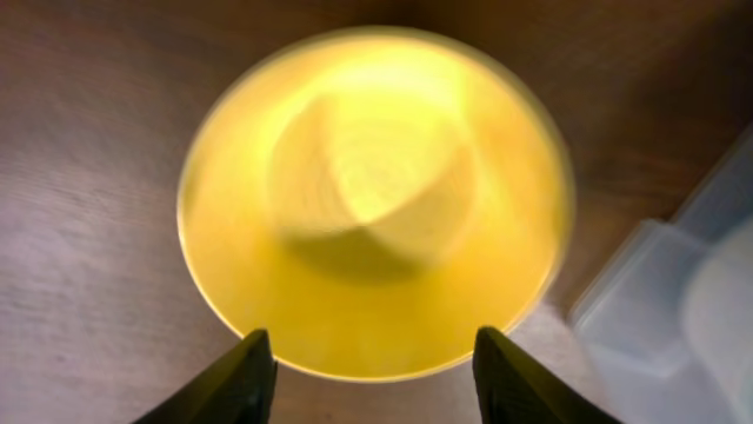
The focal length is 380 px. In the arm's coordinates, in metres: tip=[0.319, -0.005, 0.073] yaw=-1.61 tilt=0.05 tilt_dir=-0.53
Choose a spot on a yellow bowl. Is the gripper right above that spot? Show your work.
Yellow bowl: at (374, 196)
Spot straight below the gripper: (372, 217)
Error right in the image ≈ 0.001 m
Error up in the image ≈ 0.009 m
Image right, in the arm's axes = (cos(yaw), sin(yaw)) = (cos(-1.61), sin(-1.61)) = (-0.039, -0.999)
Image up, in the arm's axes = (-sin(yaw), cos(yaw)) = (0.999, -0.039)
Move = error right * image right + error up * image up = 0.001 * (-0.039, -0.999) + 0.009 * (0.999, -0.039) = (0.009, -0.001) m
New position = tip + move = (0.319, -0.005) + (0.009, -0.001) = (0.328, -0.006) m
Distance to move = sqrt(0.009^2 + (-0.001)^2) = 0.009 m
Lined up (within 0.02 m)? 0.009 < 0.02, so yes
